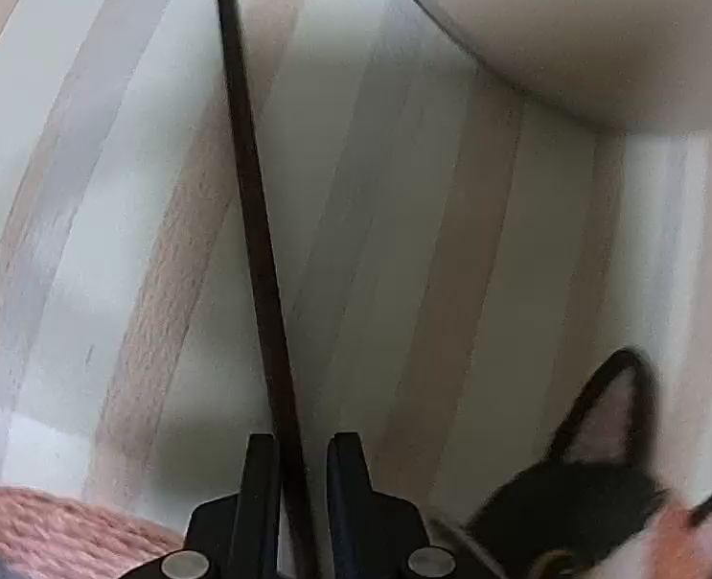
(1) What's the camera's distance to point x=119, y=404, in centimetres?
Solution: 12.6 centimetres or so.
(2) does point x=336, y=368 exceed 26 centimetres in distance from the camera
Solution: Nope
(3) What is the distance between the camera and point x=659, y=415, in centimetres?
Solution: Estimated at 15.7 centimetres.
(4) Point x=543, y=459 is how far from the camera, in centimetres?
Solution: Roughly 14.7 centimetres from the viewpoint.
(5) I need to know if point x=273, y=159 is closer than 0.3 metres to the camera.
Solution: Yep
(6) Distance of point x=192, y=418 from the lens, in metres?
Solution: About 0.130 metres from the camera.
